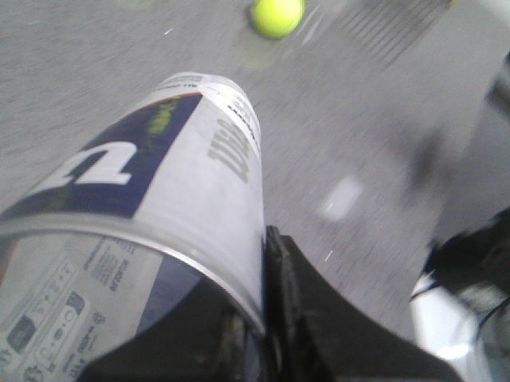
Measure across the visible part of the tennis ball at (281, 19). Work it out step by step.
True size ≈ 6.7 cm
Opposite edges: (252, 19), (300, 19)
Size in pixels = 300 - 252 = 48 px
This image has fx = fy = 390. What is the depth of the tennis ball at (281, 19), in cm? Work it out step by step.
Depth = focal length * true size / size in pixels = 390 * 6.7 / 48 = 54.4 cm
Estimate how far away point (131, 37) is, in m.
0.405
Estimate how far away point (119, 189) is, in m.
0.088
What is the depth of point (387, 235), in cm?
42.5
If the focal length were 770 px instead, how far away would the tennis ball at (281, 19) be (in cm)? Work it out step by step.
Depth = focal length * true size / size in pixels = 770 * 6.7 / 48 = 107.5 cm
